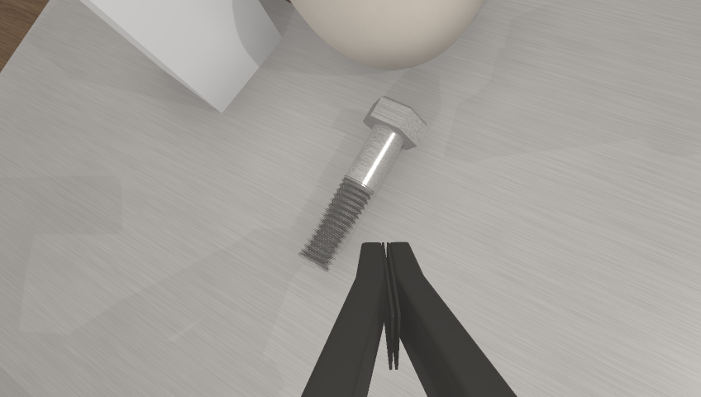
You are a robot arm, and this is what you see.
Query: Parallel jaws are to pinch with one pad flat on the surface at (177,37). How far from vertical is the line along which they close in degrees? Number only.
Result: 90
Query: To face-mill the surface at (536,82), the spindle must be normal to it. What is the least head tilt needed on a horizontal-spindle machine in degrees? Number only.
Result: 90
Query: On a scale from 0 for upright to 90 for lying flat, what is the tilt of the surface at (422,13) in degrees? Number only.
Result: 3
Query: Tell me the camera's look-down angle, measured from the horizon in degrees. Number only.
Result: 69
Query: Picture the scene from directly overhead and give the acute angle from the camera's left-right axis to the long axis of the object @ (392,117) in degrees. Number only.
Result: 59
